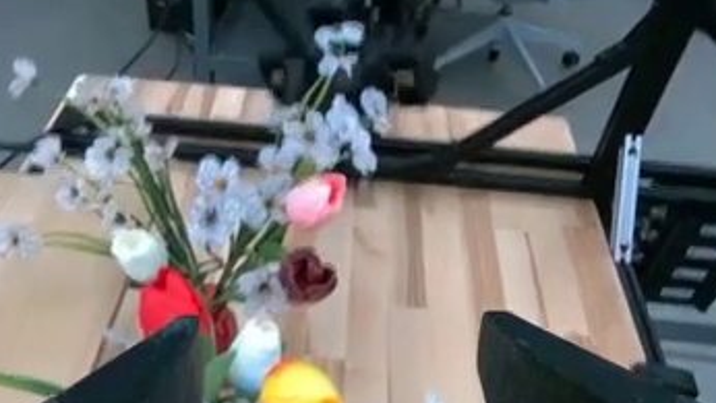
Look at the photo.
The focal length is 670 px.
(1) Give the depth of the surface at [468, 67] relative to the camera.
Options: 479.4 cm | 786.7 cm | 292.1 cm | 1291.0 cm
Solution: 292.1 cm
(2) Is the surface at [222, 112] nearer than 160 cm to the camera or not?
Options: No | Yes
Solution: Yes
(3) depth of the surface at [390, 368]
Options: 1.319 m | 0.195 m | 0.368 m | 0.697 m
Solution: 0.697 m
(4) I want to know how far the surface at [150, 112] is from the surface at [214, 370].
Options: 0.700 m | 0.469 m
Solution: 0.700 m
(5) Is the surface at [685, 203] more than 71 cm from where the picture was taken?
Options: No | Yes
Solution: Yes
